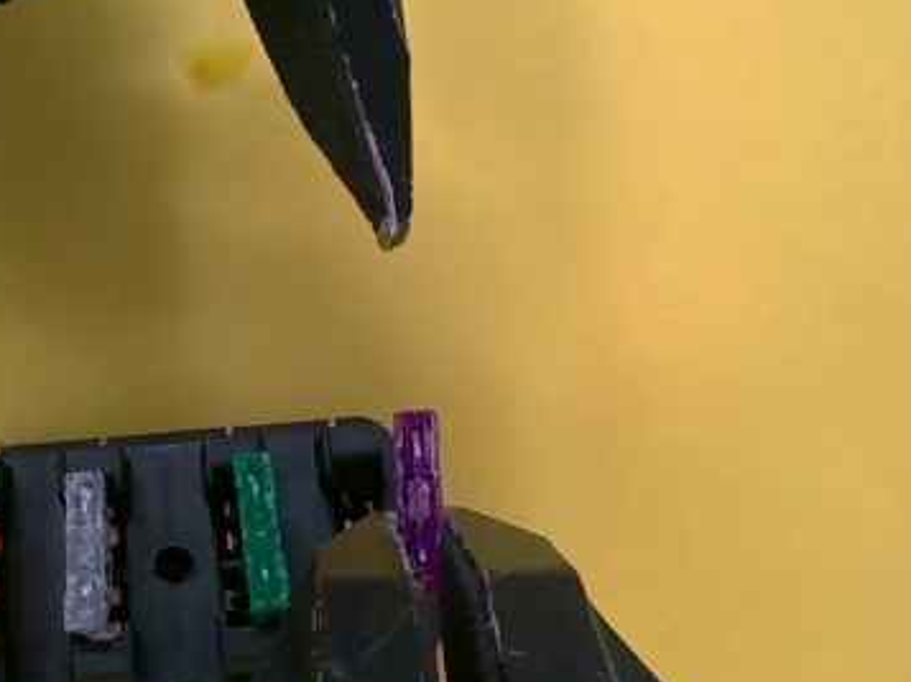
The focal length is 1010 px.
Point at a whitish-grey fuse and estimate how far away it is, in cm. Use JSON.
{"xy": [85, 486], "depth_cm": 12.5}
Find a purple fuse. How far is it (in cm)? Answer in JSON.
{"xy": [419, 504], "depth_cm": 11.1}
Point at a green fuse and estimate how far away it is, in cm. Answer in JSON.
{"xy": [256, 478], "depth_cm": 12.6}
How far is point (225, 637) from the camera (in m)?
0.121
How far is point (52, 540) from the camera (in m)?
0.128
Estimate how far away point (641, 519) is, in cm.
15.5
